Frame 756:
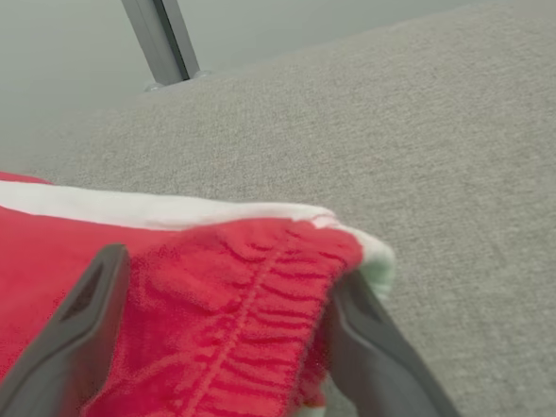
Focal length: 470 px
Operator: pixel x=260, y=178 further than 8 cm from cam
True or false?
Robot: True.
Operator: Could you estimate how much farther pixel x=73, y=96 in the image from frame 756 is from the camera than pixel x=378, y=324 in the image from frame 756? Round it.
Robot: 57 cm.
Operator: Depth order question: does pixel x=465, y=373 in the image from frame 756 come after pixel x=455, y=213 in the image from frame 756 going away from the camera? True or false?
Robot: False.
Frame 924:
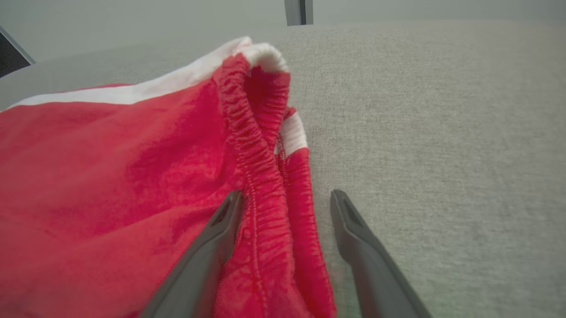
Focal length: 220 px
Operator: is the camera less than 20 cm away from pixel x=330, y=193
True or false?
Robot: True.
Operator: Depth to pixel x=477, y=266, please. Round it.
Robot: 8 cm.
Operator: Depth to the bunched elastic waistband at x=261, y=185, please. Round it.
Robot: 10 cm.
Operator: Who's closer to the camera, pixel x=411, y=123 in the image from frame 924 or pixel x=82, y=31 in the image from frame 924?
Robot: Pixel x=411, y=123 in the image from frame 924.
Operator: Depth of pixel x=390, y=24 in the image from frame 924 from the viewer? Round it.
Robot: 24 cm.
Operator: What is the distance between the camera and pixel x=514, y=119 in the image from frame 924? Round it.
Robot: 12 cm.
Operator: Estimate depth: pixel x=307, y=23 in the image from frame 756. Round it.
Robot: 62 cm.
